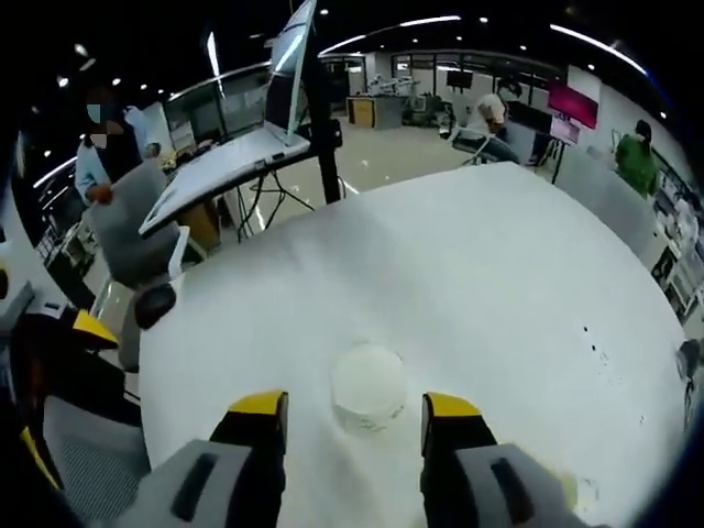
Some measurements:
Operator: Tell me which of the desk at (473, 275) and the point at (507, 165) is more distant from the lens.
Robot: The point at (507, 165)
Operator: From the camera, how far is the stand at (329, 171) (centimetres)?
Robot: 45.1 cm
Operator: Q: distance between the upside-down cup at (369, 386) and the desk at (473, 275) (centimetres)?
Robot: 23.6 cm
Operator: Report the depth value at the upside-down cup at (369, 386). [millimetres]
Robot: 135 mm
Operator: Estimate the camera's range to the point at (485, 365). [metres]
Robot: 0.209 m
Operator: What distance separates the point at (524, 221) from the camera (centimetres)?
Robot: 38.0 cm
